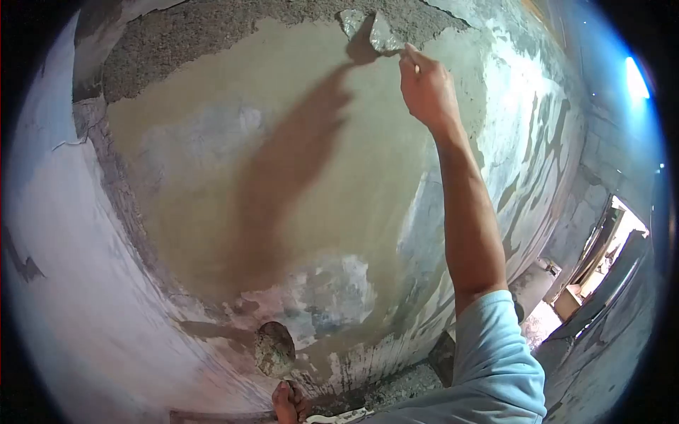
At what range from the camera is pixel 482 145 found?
51.5 centimetres

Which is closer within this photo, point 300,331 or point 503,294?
point 503,294

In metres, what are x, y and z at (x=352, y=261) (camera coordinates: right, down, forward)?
(0.041, 0.112, 0.584)

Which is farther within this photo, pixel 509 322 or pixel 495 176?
pixel 495 176

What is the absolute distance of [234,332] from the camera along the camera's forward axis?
58.7 cm

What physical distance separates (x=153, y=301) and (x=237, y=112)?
1.858 feet

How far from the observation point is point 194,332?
537mm

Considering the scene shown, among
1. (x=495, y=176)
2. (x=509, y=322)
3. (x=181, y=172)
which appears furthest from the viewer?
(x=495, y=176)

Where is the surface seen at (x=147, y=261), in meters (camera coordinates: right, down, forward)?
(-0.451, 0.097, 0.360)

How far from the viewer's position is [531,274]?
1350 millimetres

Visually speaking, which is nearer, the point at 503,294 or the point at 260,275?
the point at 503,294

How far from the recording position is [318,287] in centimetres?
59.1

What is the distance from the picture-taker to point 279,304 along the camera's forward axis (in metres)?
0.582

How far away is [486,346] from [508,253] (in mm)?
1311

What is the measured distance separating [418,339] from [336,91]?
142.6 cm

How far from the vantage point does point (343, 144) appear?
0.388 meters

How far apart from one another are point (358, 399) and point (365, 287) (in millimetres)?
1449

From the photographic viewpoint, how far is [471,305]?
239 mm

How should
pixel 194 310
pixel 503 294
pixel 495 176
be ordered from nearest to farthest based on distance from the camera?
pixel 503 294 → pixel 194 310 → pixel 495 176

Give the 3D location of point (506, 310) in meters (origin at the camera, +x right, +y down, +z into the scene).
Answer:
(0.222, 0.118, 0.201)

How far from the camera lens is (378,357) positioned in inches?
43.89

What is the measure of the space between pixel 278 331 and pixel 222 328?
0.228m

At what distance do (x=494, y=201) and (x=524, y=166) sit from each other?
0.862ft
